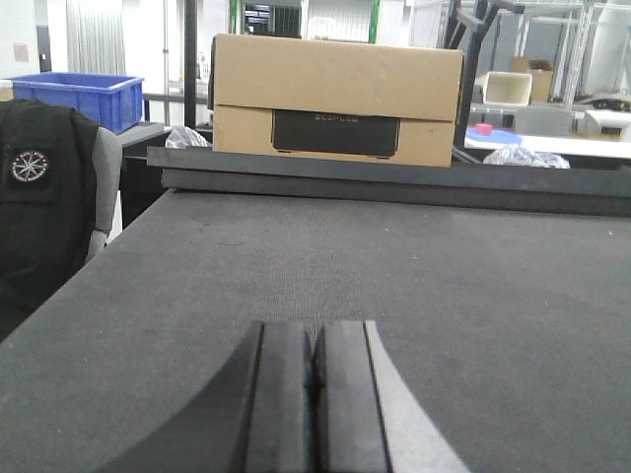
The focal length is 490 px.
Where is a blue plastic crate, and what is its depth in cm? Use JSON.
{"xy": [79, 94], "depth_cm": 152.0}
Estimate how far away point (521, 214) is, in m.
0.915
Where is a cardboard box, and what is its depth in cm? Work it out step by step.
Position in the image: (336, 98)
Edges: (329, 159), (338, 42)
Apparent size = √((338 − 329)² + (159 − 42)²) = 117 px
True size ≈ 21.7 cm
Depth = focal length × true size / apparent size = 490 × 21.7 / 117 = 90.9 cm
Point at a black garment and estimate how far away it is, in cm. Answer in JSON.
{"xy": [35, 186], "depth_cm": 103.2}
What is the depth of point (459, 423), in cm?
36.6
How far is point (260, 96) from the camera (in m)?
0.912
